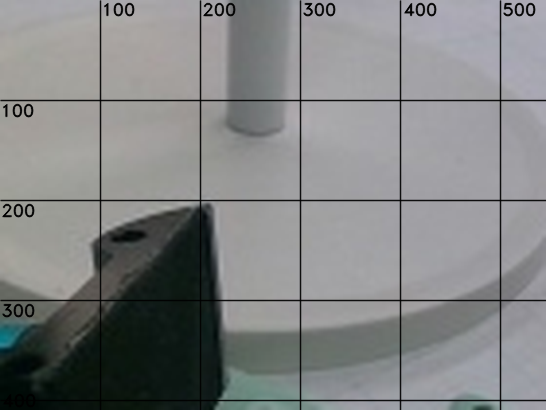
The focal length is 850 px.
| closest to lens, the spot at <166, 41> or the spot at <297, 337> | spot at <297, 337> |
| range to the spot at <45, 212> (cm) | 24 |
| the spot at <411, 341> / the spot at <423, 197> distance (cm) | 6 |
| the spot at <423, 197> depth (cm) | 26 |
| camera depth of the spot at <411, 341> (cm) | 21 |
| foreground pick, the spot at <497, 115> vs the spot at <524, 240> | spot at <524, 240> |
